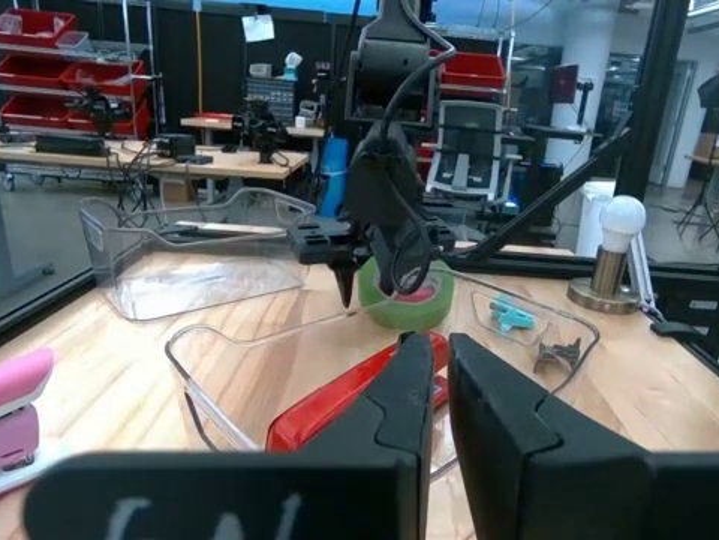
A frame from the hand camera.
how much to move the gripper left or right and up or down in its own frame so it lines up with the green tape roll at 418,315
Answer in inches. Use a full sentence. In the gripper's own frame, pointing the fingers straight at the green tape roll at 418,315 calls for a shift of 0.4 in to the right and 6.8 in down.
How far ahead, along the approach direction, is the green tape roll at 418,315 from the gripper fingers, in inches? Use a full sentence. Along the tool axis, the green tape roll at 418,315 sits beyond the tool tip by 15.6 in.
